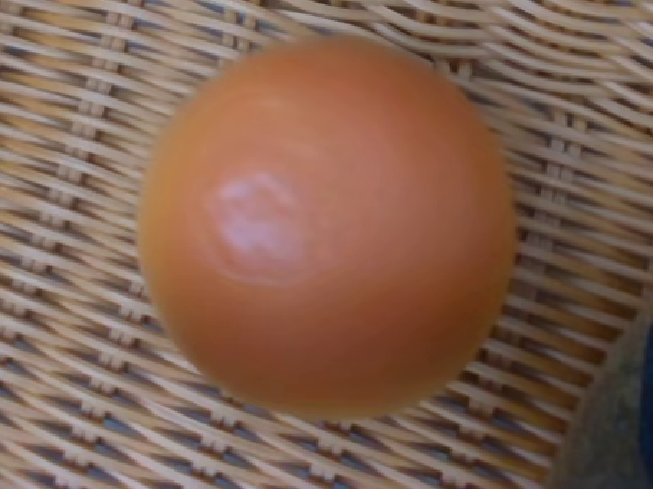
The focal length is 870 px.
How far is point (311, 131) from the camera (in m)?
0.135
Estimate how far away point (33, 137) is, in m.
0.194
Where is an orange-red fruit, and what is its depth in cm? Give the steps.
Pixel: (328, 219)
Opposite edges: (284, 46), (368, 413)
Size in pixels = √((368 − 284)² + (413 − 46)²) = 376 px
Real size ≈ 6.2 cm
Depth = focal length × real size ÷ size in pixels = 870 × 6.2 ÷ 376 = 14.3 cm
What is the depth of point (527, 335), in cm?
17.7
